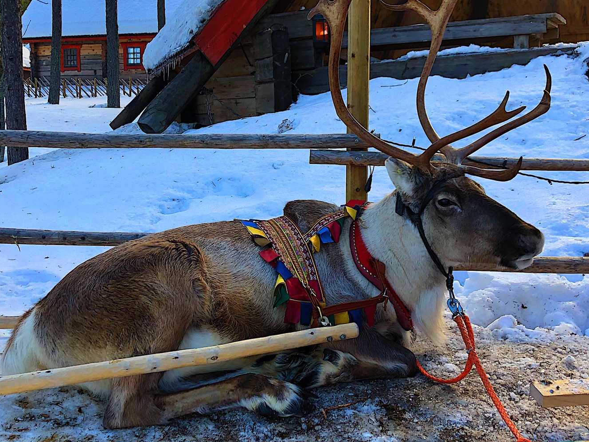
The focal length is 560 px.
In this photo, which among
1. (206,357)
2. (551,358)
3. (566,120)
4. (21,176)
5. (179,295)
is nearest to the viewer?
(206,357)

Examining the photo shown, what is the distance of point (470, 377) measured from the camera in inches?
114

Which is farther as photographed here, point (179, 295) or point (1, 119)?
point (1, 119)

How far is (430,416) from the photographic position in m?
2.49

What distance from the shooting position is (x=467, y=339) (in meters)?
2.60

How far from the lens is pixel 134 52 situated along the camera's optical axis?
2815 cm

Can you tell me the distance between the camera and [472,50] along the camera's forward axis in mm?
8537

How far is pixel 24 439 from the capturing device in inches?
89.9

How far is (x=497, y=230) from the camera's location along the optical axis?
2625 mm

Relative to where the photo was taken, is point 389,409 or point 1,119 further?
point 1,119

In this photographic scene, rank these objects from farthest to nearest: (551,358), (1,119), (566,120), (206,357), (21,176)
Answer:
(1,119), (21,176), (566,120), (551,358), (206,357)

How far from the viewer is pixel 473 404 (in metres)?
2.59

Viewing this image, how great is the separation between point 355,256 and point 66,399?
1.56 meters

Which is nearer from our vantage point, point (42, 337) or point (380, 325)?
point (42, 337)

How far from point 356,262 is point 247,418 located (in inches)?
36.7

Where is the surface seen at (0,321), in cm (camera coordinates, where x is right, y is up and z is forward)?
(-170, -58, 320)

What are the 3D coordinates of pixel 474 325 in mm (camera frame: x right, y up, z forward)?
(1125, -653, 3566)

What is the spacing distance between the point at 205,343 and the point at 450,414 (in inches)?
44.4

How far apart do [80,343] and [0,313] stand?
5.43ft

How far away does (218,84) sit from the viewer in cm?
919

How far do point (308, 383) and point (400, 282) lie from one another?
26.9 inches

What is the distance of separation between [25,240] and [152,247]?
67.6 inches

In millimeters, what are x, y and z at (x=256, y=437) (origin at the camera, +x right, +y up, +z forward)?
(-157, -891, 2340)
